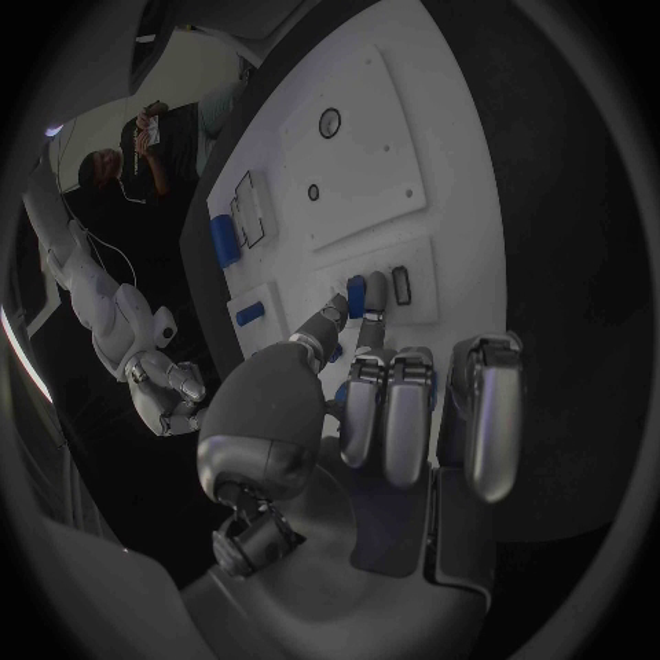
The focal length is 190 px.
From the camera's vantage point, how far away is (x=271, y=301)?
0.218 metres

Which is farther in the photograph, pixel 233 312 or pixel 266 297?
pixel 233 312

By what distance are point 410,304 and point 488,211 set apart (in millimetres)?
74

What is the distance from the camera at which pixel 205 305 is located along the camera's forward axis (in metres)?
0.419

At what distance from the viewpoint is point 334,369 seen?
0.693 feet

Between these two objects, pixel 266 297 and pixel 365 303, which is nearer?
pixel 365 303

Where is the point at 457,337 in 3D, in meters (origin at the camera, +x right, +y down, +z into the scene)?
(0.090, 0.004, 0.119)

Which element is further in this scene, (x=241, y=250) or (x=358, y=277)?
(x=241, y=250)

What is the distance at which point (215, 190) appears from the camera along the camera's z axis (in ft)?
0.769

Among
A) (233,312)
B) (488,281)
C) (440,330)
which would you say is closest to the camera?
(488,281)

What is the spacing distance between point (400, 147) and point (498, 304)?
103 mm

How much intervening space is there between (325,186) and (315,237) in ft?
0.117

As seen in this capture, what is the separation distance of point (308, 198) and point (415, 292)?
106 mm

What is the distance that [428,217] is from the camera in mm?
106

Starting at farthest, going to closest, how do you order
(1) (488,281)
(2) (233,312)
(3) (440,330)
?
1. (2) (233,312)
2. (3) (440,330)
3. (1) (488,281)

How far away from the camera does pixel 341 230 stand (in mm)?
137

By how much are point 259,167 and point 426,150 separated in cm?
17.4

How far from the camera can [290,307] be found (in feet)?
0.710

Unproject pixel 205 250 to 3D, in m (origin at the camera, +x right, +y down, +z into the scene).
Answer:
(-0.267, -0.135, 0.325)

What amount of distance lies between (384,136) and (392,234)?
5.6 cm

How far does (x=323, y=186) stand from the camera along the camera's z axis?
0.132 meters

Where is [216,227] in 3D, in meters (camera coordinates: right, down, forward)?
(-0.156, -0.111, 0.208)

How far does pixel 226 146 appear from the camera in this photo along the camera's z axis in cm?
19.7
